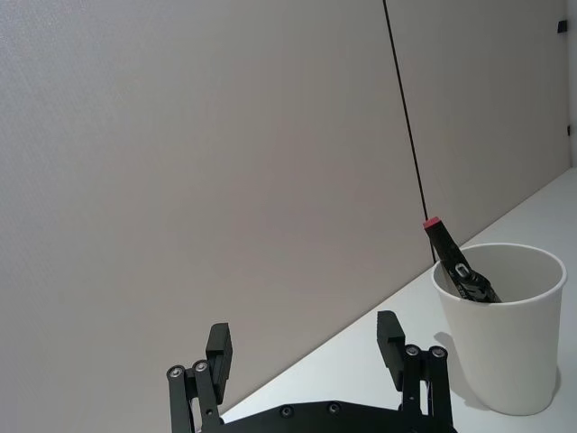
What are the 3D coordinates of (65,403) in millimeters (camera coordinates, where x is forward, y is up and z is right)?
(290, -158, -185)

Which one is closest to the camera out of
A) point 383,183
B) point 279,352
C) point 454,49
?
point 279,352

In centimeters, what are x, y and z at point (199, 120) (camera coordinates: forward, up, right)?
(32.6, 8.3, -8.3)

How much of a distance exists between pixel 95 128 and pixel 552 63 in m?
0.74

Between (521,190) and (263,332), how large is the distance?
52.4cm

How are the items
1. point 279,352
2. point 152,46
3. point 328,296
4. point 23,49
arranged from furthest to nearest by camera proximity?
point 328,296 > point 279,352 > point 152,46 > point 23,49

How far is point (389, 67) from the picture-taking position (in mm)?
441

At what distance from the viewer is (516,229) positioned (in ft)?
1.80

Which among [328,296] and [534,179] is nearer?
[328,296]

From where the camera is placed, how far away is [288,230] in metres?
0.39

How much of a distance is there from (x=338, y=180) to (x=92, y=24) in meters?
0.28

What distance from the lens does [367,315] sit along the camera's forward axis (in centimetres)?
45.1

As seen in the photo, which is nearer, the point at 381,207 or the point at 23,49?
the point at 23,49

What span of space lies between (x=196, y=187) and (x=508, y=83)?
53.7 cm

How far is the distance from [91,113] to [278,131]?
170mm

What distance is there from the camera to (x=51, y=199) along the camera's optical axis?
0.27 metres

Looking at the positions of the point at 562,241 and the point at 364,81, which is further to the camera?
the point at 562,241

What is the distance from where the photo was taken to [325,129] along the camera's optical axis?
399 millimetres

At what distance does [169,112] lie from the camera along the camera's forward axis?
31.2 centimetres

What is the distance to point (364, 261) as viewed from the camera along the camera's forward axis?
1.463ft

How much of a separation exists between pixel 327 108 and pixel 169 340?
289 millimetres

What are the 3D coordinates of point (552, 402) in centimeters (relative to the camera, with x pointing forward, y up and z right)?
(27.9, -15.1, 20.7)

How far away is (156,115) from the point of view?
0.31m
